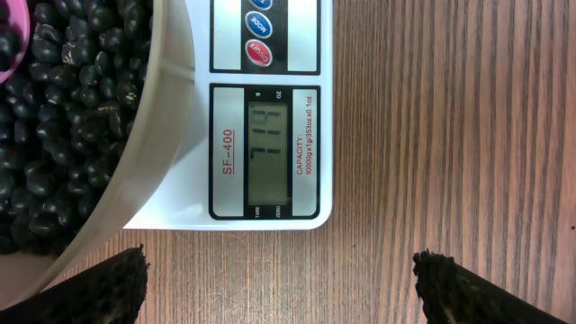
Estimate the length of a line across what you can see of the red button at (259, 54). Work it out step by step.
Physical span ≈ 1.6 cm
Edges: (247, 42), (269, 64)
Span in pixels = √((269 - 247)² + (64 - 42)²) = 31 px
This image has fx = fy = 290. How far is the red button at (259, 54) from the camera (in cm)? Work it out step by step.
Distance from the camera = focal length · physical span / span in pixels = 290 · 1.6 / 31 = 15.0 cm
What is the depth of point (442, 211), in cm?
16.4
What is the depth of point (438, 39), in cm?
16.4
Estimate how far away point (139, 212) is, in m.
0.146
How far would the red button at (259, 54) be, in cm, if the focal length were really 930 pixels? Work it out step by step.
Distance from the camera = focal length · physical span / span in pixels = 930 · 1.6 / 31 = 48.0 cm
